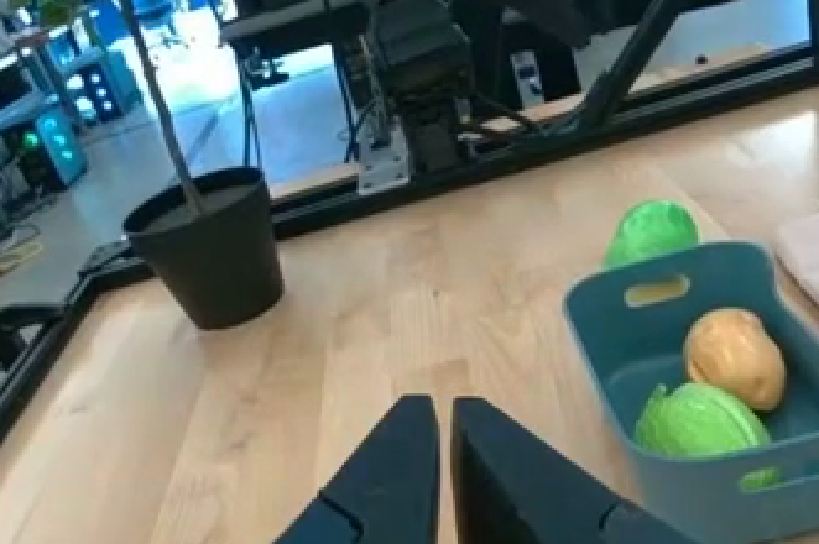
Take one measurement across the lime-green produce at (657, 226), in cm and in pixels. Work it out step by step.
Physical size ≈ 4.7 cm
Endpoints: (615, 238), (692, 218)
Size in the image = √((692 − 615)² + (238 − 218)²) = 80 px
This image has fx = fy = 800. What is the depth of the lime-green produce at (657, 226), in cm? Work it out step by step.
Distance from the camera = focal length × physical size ÷ size in the image = 800 × 4.7 ÷ 80 = 47.0 cm
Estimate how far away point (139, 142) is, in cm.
531.1
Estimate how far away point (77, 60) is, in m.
5.472
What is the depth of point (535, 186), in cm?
71.5
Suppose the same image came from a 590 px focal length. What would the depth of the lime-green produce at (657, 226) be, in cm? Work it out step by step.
Distance from the camera = focal length × physical size ÷ size in the image = 590 × 4.7 ÷ 80 = 34.7 cm
